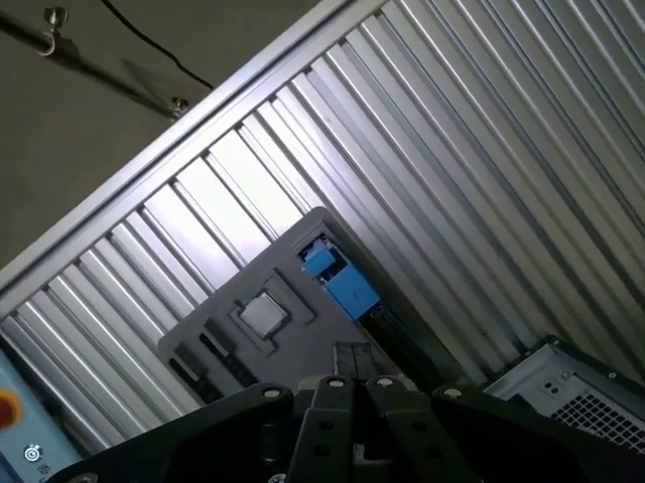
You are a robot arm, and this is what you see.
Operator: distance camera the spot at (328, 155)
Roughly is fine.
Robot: 361mm.
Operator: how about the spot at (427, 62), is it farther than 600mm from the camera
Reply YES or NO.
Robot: NO.
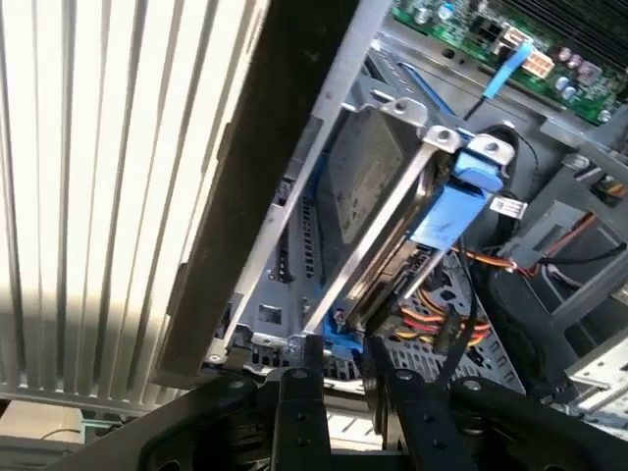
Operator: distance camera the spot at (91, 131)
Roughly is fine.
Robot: 285mm.
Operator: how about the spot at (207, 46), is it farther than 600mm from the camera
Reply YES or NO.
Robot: NO.
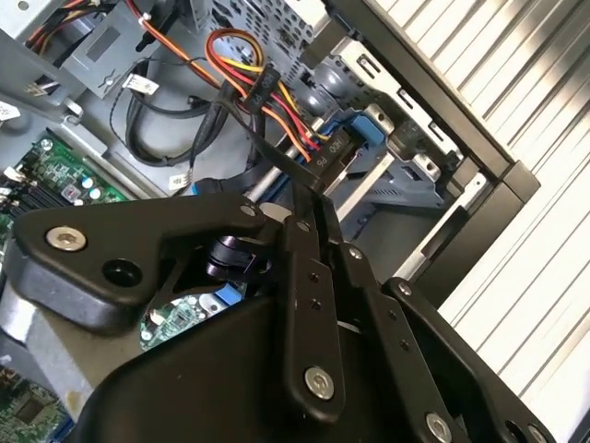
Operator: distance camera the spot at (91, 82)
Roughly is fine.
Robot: 249mm.
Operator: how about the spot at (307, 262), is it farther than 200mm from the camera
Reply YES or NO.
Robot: NO.
